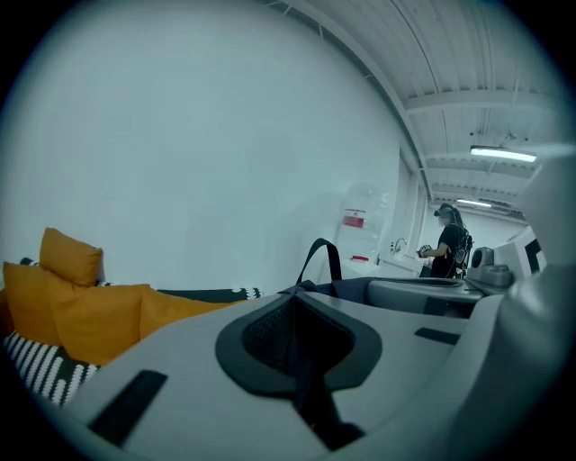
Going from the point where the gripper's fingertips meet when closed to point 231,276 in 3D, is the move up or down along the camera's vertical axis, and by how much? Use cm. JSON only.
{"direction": "down", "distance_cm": 17.5}

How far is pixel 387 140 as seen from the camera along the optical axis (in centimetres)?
123.5

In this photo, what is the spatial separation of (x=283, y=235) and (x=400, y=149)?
2.66 m

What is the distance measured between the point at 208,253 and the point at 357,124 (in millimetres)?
1384

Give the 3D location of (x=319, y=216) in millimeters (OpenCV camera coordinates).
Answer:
(181, -73, 824)

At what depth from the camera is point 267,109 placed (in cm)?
53.3

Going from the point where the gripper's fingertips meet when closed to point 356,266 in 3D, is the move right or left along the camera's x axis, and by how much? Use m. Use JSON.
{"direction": "right", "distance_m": 0.363}

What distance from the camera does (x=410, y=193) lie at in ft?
8.08

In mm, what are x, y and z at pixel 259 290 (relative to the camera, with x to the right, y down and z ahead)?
(-157, 315, 644)

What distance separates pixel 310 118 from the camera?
2.192 ft

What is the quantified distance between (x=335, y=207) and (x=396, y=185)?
1355 mm

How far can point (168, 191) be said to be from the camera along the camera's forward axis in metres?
0.40

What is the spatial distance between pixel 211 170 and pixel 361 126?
1.22m

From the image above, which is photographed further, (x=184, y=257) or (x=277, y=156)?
(x=277, y=156)

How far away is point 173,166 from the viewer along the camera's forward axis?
394mm

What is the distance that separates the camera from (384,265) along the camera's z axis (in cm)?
136.6

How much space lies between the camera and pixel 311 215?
2.588ft

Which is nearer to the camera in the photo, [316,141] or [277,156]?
[277,156]

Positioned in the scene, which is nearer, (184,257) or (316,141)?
(184,257)

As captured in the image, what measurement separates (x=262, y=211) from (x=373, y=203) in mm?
619

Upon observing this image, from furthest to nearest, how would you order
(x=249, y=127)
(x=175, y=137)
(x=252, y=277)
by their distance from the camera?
(x=252, y=277) > (x=249, y=127) > (x=175, y=137)

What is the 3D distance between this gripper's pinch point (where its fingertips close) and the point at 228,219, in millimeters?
527

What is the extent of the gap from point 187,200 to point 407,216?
144.13 inches

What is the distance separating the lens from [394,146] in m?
1.37

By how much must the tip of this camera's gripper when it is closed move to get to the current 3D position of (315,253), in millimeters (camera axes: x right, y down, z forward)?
(148, 104, 727)

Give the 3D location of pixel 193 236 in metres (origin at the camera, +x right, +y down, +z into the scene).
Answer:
(-0.391, 0.032, 0.482)

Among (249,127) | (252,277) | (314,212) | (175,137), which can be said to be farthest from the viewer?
(314,212)
